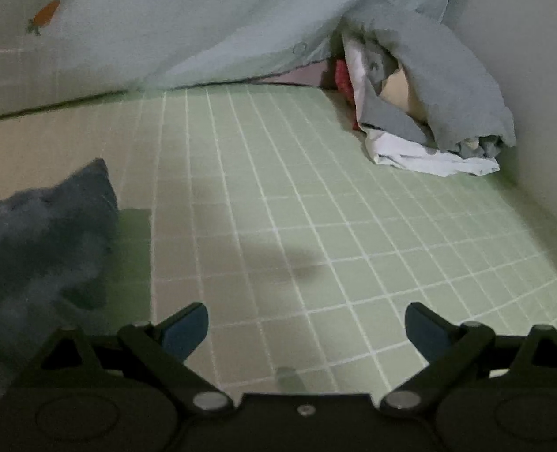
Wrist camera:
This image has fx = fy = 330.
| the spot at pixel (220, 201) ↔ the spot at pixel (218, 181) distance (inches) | 1.5 |
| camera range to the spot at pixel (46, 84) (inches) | 16.7 |
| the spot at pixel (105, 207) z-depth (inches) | 9.7 |
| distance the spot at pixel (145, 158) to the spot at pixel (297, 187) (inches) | 7.8 |
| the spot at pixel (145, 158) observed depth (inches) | 15.5 |
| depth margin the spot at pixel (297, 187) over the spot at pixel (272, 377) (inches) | 6.7 |
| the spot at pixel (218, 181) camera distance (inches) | 14.9 |
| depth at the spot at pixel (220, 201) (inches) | 13.9 |
